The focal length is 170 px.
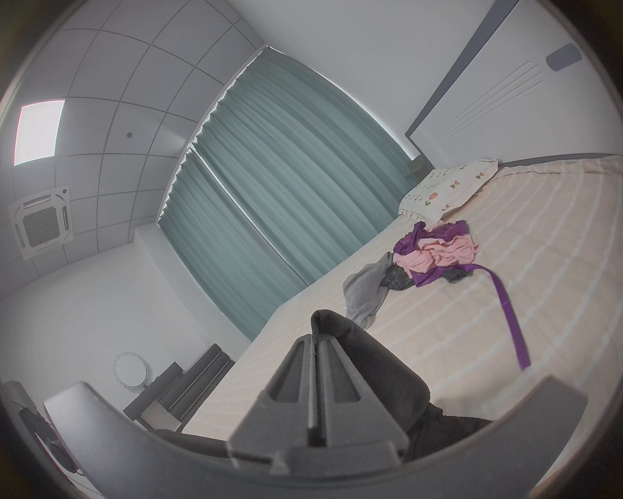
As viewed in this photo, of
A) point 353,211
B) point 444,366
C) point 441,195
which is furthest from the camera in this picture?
point 353,211

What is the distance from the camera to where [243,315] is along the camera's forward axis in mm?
2448

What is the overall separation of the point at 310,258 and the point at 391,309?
1.453 meters

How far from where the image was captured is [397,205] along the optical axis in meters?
1.506

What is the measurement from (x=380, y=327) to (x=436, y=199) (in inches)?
23.66

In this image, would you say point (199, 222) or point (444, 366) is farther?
point (199, 222)

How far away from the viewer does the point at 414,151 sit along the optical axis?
3.822 feet

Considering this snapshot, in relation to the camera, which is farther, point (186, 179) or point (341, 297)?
point (186, 179)

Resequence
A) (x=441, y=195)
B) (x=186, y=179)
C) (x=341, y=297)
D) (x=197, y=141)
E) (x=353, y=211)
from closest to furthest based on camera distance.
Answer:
(x=441, y=195), (x=341, y=297), (x=353, y=211), (x=197, y=141), (x=186, y=179)

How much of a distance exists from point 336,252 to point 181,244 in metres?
2.526

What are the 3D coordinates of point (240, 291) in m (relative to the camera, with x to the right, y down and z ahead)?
(-1.028, 0.606, 2.310)

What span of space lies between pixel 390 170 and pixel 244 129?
167.4cm

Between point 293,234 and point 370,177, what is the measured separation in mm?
998

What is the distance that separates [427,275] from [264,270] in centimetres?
191.5

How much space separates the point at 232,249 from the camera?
2.138 metres

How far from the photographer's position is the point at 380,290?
1.852 feet

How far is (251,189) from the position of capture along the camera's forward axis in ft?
5.988

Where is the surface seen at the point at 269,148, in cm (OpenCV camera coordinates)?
(-45.5, -109.7, 163.7)

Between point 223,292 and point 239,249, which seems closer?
point 239,249

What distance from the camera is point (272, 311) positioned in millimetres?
2268

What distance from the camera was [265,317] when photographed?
7.660ft

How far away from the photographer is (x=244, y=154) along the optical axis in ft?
5.649

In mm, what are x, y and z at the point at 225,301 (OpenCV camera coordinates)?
(-1369, 826, 2458)
